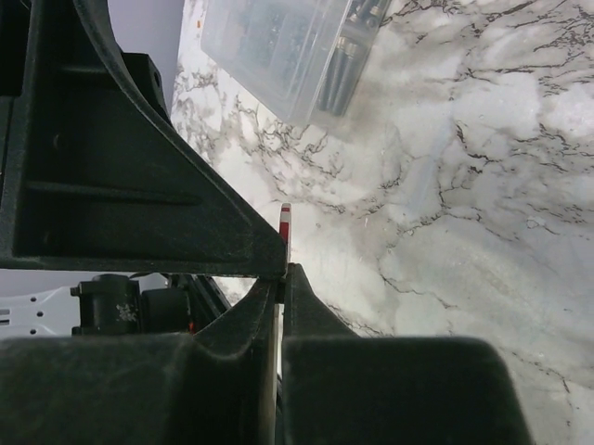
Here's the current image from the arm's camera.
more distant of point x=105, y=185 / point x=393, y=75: Point x=393, y=75
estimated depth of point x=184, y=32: 55.0 centimeters
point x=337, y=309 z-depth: 26.6 centimeters
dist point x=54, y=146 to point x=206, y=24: 29.7 centimeters
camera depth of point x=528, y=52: 16.0 centimeters
